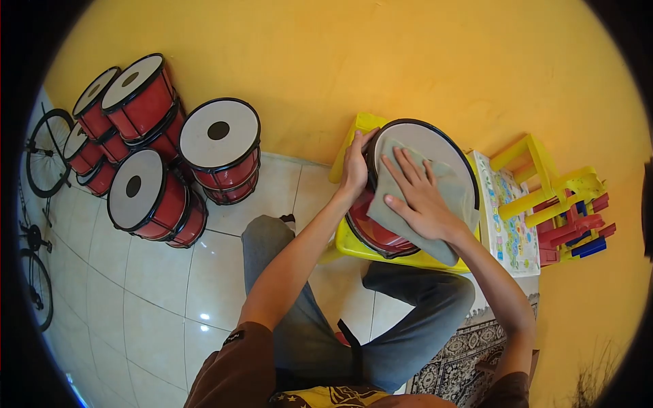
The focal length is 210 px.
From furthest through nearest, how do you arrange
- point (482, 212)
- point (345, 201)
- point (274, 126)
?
point (274, 126)
point (482, 212)
point (345, 201)

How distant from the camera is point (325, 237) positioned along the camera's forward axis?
13.07 inches

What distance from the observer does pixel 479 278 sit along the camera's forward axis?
0.872ft

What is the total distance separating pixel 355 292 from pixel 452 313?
0.493m

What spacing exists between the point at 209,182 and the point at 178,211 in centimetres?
14.4

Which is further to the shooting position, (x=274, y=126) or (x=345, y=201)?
(x=274, y=126)

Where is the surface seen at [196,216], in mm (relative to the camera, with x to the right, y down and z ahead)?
(-582, 27, 717)

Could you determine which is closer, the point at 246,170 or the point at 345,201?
the point at 345,201

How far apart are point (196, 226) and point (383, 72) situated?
0.869m

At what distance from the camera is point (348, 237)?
1.565ft

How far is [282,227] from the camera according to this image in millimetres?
374

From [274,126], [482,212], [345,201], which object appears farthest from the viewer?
[274,126]

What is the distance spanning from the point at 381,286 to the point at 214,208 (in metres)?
0.755

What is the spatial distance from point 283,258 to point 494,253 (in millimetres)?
664

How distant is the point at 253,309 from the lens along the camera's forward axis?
0.870ft

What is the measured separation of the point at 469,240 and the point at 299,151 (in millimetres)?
774

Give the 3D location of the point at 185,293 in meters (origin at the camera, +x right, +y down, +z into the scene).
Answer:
(-0.692, 0.381, 0.700)

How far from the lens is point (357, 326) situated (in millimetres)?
773

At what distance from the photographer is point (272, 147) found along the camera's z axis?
876 millimetres

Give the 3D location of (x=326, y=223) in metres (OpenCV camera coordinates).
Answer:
(-0.019, 0.022, 0.328)

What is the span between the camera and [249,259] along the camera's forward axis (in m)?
0.333

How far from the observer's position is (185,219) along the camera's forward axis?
1.881 ft
